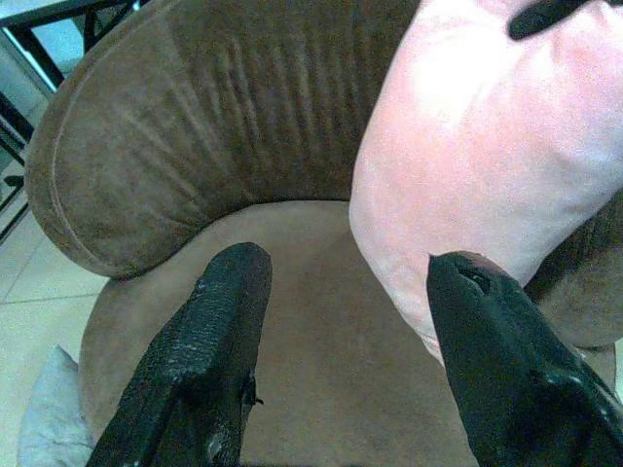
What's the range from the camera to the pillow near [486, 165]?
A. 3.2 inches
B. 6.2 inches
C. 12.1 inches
C

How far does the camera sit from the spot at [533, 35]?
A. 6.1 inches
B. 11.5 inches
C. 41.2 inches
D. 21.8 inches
B

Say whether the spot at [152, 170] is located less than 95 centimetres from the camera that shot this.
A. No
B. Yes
B

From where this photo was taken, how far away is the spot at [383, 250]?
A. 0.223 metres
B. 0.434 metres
B

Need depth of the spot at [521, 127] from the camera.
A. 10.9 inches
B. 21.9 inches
A

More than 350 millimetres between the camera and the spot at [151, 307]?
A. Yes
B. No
A

